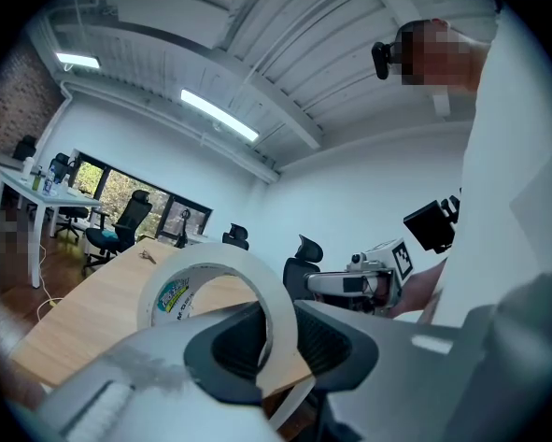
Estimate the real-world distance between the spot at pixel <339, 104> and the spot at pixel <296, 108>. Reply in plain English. distance from the spot at pixel <339, 104> to the spot at pixel <296, 108> is roughly 55 cm
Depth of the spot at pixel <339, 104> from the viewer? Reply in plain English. From the look of it, the spot at pixel <339, 104> is 138 cm from the camera.
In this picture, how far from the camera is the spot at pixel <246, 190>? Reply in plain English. Looking through the camera, the spot at pixel <246, 190> is about 300 cm away.
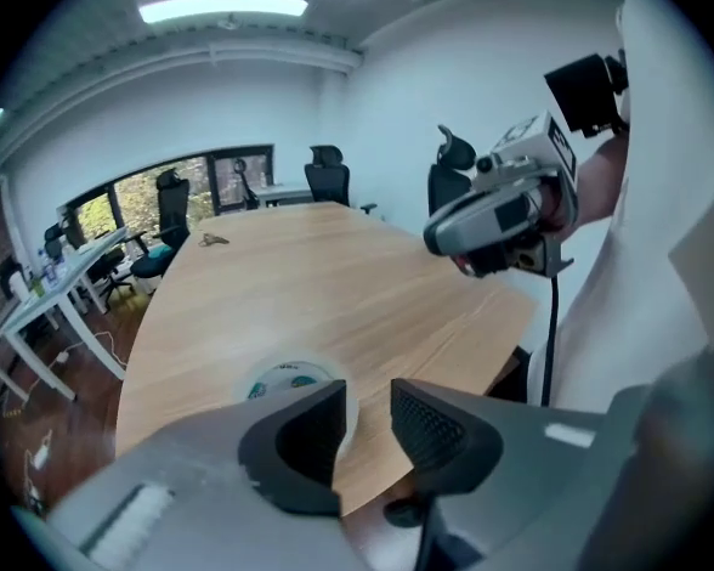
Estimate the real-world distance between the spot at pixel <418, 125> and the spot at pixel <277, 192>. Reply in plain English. distance from the spot at pixel <418, 125> to the spot at pixel <277, 192> is roughly 143 cm
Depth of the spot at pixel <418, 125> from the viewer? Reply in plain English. From the look of it, the spot at pixel <418, 125> is 113 cm from the camera.
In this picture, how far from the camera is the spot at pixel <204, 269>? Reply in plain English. Looking through the camera, the spot at pixel <204, 269> is about 37 cm away.
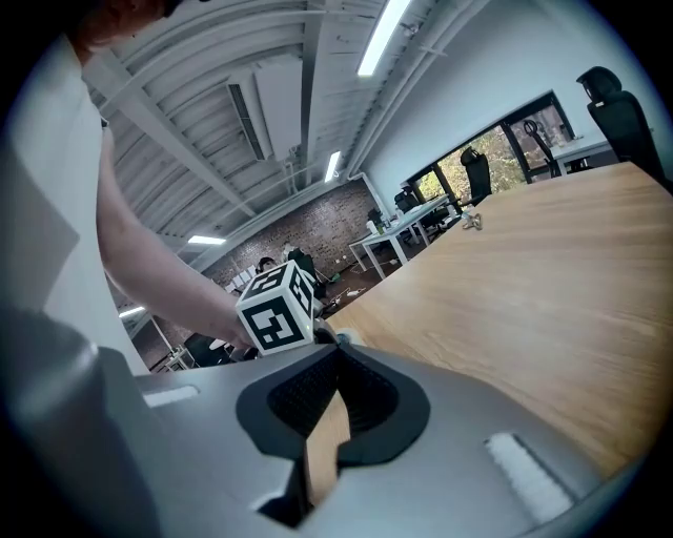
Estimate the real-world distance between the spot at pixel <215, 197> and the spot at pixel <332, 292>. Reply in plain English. distance from the spot at pixel <215, 197> to the spot at pixel <332, 292> is roughly 288 cm
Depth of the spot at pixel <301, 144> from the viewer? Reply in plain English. From the look of it, the spot at pixel <301, 144> is 232 cm from the camera.
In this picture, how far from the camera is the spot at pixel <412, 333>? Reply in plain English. Looking through the camera, the spot at pixel <412, 333> is about 26 cm away.
